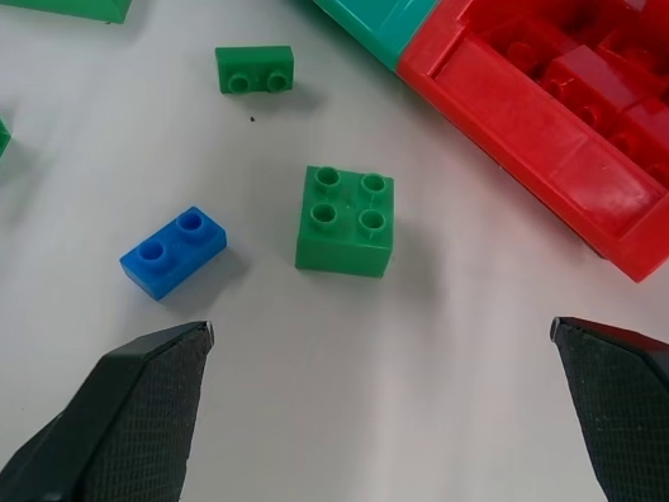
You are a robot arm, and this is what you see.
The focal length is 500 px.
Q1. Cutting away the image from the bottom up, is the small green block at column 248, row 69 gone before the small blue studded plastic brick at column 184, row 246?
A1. No

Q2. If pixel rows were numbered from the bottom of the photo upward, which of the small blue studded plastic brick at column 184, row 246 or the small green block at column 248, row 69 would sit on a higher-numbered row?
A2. The small green block

